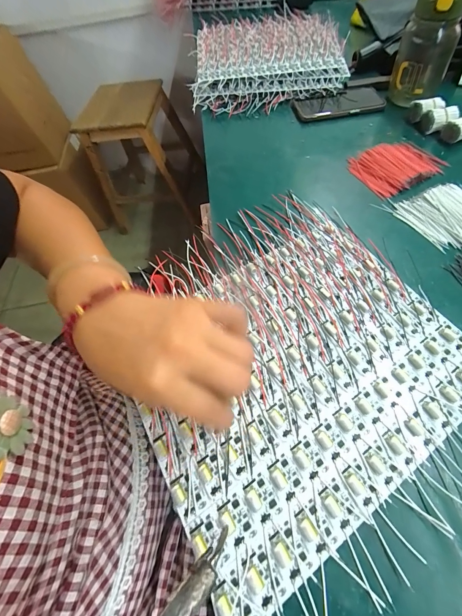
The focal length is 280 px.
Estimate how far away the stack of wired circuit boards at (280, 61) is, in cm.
61.1
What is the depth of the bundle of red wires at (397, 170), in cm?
41.6
